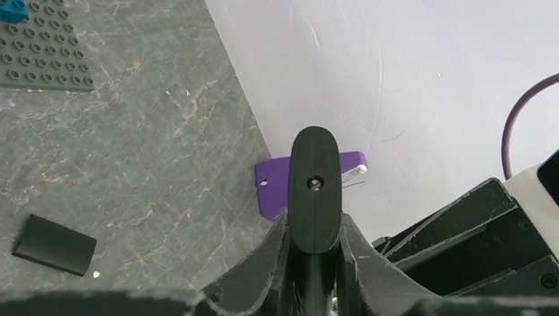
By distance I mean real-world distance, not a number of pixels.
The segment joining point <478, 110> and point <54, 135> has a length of 0.677 metres.
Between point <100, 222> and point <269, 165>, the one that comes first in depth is point <100, 222>.
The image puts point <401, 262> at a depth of 0.193 metres.
